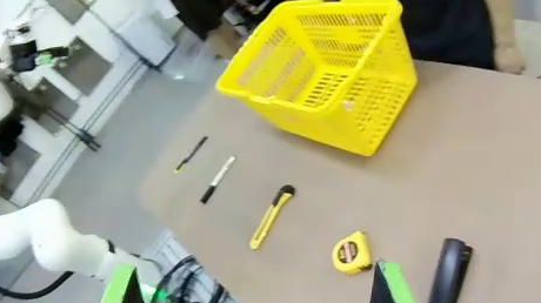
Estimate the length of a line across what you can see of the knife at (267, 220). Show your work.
Physical size ≈ 14.4 cm
Edge pixels: (251, 247), (290, 186)
Apparent size = sqrt((290 - 251)^2 + (247 - 186)^2) = 72 px
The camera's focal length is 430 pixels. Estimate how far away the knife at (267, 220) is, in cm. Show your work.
Depth = focal length * physical size / apparent size = 430 * 14.4 / 72 = 86.0 cm
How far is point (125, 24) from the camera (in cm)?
430.8
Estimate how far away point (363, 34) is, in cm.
80.2
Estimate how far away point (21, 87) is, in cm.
401.0
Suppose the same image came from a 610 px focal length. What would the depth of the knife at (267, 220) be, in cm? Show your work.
Depth = focal length * physical size / apparent size = 610 * 14.4 / 72 = 122.0 cm
